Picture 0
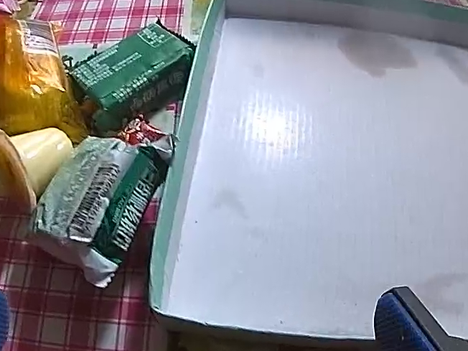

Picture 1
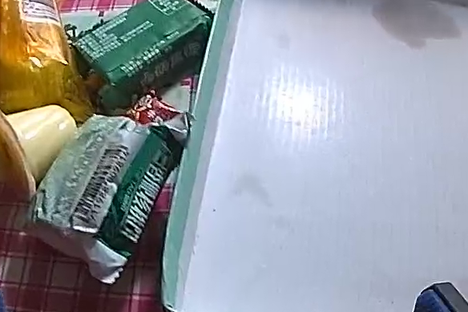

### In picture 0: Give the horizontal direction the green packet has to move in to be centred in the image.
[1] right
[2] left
[1] right

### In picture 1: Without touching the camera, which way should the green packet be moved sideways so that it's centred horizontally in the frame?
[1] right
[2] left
[1] right

